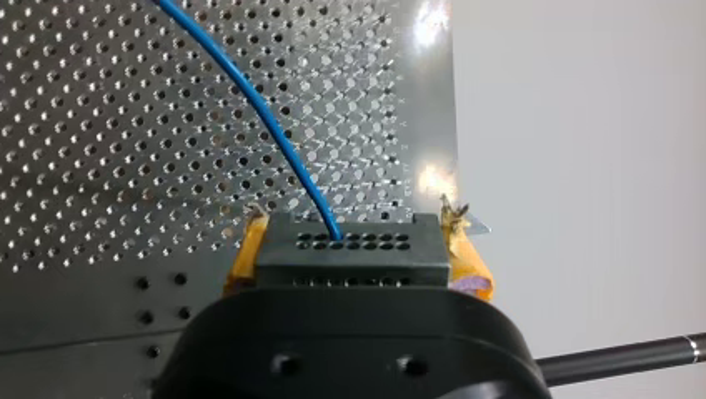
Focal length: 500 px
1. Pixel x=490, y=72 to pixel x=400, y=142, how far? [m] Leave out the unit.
0.112
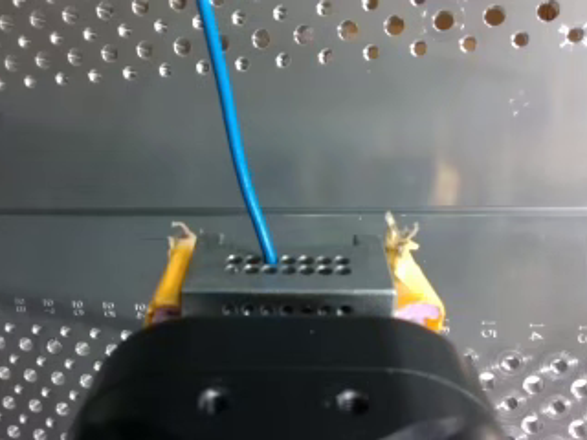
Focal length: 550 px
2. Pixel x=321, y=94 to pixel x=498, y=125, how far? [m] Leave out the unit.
0.085
